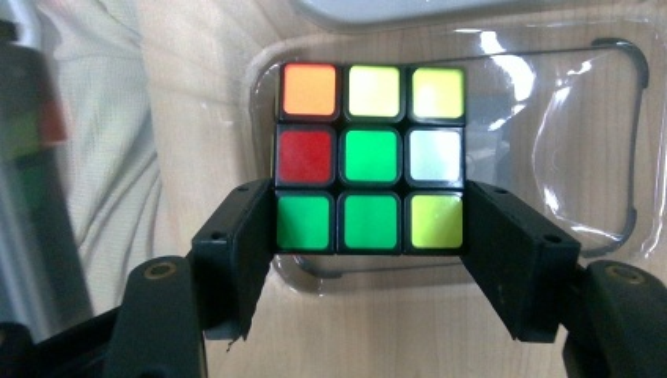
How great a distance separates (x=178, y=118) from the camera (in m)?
0.163

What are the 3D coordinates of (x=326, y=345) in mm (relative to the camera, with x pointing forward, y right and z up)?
(188, -4, -87)

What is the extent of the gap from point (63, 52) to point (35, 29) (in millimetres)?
16

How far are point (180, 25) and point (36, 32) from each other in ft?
0.254

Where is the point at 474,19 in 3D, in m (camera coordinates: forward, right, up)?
(0.153, 0.064, 0.076)

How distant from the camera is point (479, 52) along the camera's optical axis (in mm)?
156

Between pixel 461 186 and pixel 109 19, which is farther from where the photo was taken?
pixel 109 19

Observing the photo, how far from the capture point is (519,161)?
0.544 feet

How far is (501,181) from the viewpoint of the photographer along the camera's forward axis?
16.8 cm

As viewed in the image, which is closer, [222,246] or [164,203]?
[222,246]

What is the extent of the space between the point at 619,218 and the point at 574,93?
68 mm

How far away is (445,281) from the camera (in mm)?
179

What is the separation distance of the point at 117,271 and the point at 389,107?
0.182m

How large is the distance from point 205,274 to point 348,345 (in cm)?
14.1

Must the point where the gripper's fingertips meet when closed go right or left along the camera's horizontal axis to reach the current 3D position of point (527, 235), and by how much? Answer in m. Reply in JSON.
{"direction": "right", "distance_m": 0.032}

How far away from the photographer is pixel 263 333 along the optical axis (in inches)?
7.37

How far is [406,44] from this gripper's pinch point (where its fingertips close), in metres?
0.088

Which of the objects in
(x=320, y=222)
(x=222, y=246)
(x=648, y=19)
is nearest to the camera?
(x=222, y=246)

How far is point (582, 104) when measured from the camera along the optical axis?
0.525ft

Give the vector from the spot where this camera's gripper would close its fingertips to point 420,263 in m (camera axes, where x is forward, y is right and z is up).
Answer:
(0.065, 0.037, -0.032)

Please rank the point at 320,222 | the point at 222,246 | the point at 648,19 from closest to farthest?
the point at 222,246 → the point at 320,222 → the point at 648,19

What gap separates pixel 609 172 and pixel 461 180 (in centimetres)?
11.6

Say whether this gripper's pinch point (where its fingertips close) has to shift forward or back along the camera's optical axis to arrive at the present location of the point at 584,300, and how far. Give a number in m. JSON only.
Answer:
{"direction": "back", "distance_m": 0.049}

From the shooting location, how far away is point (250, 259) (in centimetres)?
8.1

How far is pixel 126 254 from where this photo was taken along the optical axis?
0.191 meters

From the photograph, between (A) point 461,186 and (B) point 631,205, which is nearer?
(A) point 461,186

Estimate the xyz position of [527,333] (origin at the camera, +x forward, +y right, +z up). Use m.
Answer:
(0.073, 0.042, -0.031)
